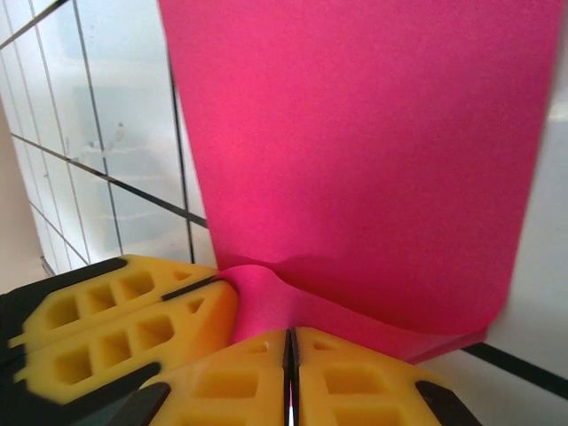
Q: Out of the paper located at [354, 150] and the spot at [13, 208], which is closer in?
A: paper located at [354, 150]
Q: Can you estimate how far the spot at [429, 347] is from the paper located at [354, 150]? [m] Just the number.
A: 0.045
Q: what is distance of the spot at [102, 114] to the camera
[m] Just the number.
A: 0.195
